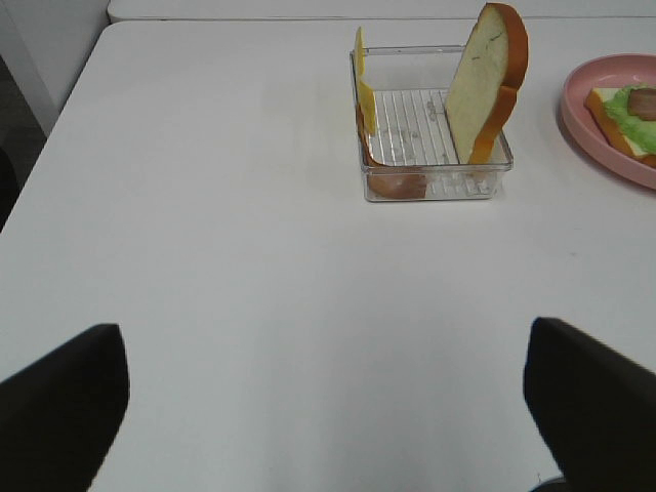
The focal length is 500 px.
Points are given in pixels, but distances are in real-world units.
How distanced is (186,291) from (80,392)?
320mm

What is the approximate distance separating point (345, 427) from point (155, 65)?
48.5 cm

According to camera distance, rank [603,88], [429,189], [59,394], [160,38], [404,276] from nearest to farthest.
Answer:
[59,394]
[404,276]
[429,189]
[603,88]
[160,38]

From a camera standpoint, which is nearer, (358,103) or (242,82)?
(358,103)

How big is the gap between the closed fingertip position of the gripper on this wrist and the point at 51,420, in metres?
0.057

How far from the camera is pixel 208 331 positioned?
0.389m

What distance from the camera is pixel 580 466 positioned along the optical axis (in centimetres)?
10.0

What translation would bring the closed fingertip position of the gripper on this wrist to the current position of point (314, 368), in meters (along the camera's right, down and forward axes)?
(-0.009, 0.074, 0.249)

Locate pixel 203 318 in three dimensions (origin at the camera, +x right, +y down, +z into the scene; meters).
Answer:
(-0.096, 0.074, 0.396)

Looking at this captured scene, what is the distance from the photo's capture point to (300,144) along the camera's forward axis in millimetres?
530

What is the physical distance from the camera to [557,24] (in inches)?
26.89

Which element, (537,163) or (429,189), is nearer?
(429,189)

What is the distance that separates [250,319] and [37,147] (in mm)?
378

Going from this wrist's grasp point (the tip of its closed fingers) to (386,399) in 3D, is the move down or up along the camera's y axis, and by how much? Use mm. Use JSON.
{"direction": "down", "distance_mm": 91}

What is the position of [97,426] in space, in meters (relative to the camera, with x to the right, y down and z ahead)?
(-0.047, 0.042, 0.106)

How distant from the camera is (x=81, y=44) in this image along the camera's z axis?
63.1 cm

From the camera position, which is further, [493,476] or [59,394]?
[493,476]

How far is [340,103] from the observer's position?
57.5cm

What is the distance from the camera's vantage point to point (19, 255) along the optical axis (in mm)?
434

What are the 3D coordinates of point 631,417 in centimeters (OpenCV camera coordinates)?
(5.1, 3.2, 8.5)

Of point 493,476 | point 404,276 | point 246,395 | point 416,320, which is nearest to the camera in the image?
point 493,476

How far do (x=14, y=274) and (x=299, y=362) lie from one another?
0.250m

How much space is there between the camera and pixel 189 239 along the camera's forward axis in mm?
447

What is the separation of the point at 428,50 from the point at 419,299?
313 mm

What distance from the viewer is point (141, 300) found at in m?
0.406

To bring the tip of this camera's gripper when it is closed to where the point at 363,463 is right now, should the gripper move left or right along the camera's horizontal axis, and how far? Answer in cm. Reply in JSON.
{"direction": "right", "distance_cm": 2.4}

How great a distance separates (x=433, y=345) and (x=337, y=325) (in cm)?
7.3
